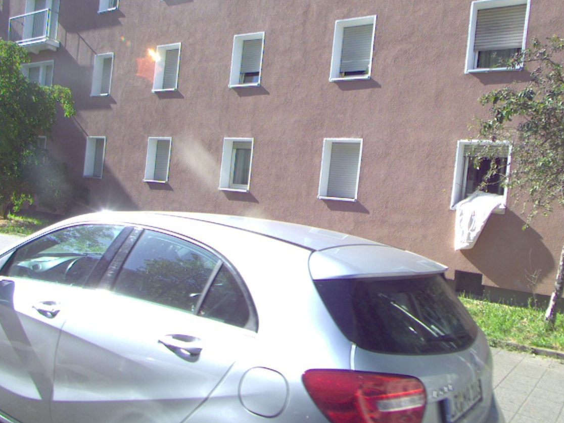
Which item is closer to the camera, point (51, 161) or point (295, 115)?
point (295, 115)

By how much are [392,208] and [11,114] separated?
11.7 metres

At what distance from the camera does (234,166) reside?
1438cm

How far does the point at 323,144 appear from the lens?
12.1 meters

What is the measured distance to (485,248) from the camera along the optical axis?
969cm

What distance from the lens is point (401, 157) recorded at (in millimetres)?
10889

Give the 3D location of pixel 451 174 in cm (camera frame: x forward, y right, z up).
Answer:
(1022, 353, 75)

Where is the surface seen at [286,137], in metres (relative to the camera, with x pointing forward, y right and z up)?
(12.83, 0.14, 1.83)

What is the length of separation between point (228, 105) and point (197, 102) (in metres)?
1.28

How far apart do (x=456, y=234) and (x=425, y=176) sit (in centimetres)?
138

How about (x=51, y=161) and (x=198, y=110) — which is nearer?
(x=198, y=110)

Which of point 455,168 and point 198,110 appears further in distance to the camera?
point 198,110

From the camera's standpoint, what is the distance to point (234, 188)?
14.3 metres

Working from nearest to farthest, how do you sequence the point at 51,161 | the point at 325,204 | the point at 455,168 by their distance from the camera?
the point at 455,168, the point at 325,204, the point at 51,161

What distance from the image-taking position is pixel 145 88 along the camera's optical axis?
1637cm

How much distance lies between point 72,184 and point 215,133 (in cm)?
637

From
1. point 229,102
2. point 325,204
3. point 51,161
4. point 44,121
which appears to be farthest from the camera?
point 51,161

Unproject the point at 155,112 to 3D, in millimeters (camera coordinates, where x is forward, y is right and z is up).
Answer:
(15943, -3899, 2972)

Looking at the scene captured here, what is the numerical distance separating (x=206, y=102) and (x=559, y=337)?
11068 millimetres

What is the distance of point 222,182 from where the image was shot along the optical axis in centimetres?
1418

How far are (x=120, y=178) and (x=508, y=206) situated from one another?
1218 cm

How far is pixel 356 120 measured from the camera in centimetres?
1164

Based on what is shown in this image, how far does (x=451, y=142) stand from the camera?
1024 cm
